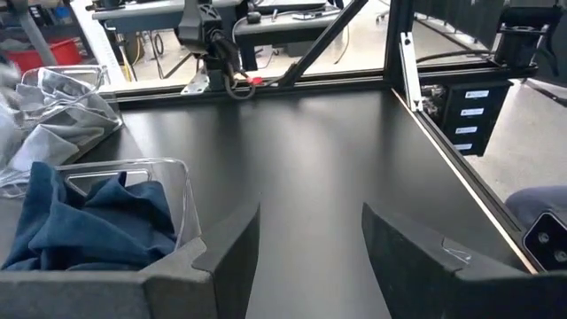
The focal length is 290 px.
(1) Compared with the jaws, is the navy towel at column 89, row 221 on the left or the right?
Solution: Left
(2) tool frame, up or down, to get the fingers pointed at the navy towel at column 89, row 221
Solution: Down
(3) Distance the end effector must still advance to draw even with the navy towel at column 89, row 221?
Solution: 6.2 centimetres
